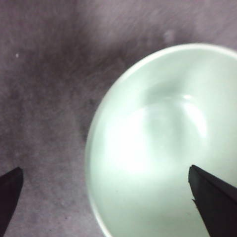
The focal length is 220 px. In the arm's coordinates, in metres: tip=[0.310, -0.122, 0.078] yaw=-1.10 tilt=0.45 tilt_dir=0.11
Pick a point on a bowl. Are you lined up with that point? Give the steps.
Bowl: at (172, 143)
Where the gripper would land: (102, 166)
Gap right in the image: about 0.062 m
Gap up in the image: about 0.013 m
Image right, in the arm's axes = (cos(yaw), sin(yaw)) = (cos(-1.10), sin(-1.10)) = (0.454, -0.891)
Image up, in the arm's axes = (-sin(yaw), cos(yaw)) = (0.891, 0.454)
Move = gap right * image right + gap up * image up = 0.062 * (0.454, -0.891) + 0.013 * (0.891, 0.454) = (0.040, -0.049) m
Goal = tip + move = (0.310, -0.122) + (0.040, -0.049) = (0.350, -0.171) m
Length of the move = sqrt(0.040^2 + (-0.049)^2) = 0.063 m
Lined up (within 0.02 m)? 0.063 >= 0.02, so no
